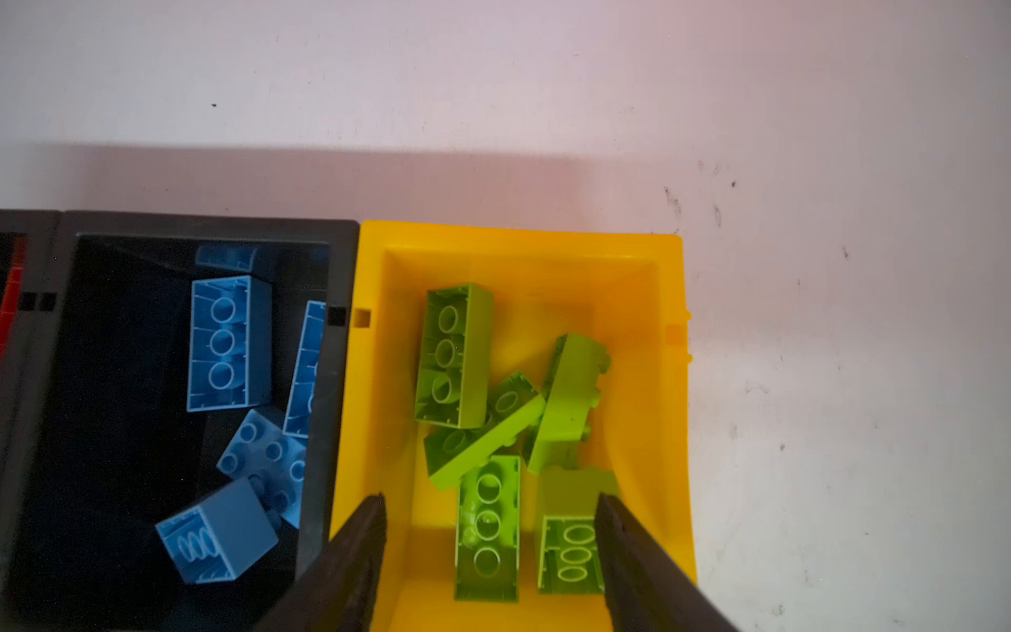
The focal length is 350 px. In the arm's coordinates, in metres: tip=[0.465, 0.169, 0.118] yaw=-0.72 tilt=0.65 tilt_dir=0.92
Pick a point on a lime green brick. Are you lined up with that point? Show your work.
Lime green brick: at (489, 485)
Where the gripper would land if lowered vertically: (490, 459)
Gap right in the image: about -0.001 m
Gap up in the image: about -0.016 m
Image right, in the arm's axes = (cos(yaw), sin(yaw)) = (cos(-0.72), sin(-0.72)) = (0.752, -0.659)
Image up, in the arm's axes = (-sin(yaw), cos(yaw)) = (0.659, 0.752)
Move = gap right * image right + gap up * image up = -0.001 * (0.752, -0.659) + (-0.016) * (0.659, 0.752) = (-0.011, -0.011) m
Goal = tip + move = (0.465, 0.169) + (-0.011, -0.011) = (0.454, 0.158) m
Distance to move = sqrt((-0.011)^2 + (-0.011)^2) = 0.016 m
Lined up (within 0.02 m)? 0.016 < 0.02, so yes
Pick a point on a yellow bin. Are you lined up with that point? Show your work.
Yellow bin: at (598, 286)
Where the gripper would land if lowered vertically: (490, 459)
Gap right in the image: about 0.051 m
Gap up in the image: about 0.072 m
Image right, in the arm's axes = (cos(yaw), sin(yaw)) = (cos(-0.72), sin(-0.72)) = (0.752, -0.659)
Image up, in the arm's axes = (-sin(yaw), cos(yaw)) = (0.659, 0.752)
Move = gap right * image right + gap up * image up = 0.051 * (0.752, -0.659) + 0.072 * (0.659, 0.752) = (0.086, 0.021) m
Goal = tip + move = (0.465, 0.169) + (0.086, 0.021) = (0.551, 0.190) m
Distance to move = sqrt(0.086^2 + 0.021^2) = 0.089 m
Lined up (within 0.02 m)? 0.089 >= 0.02, so no
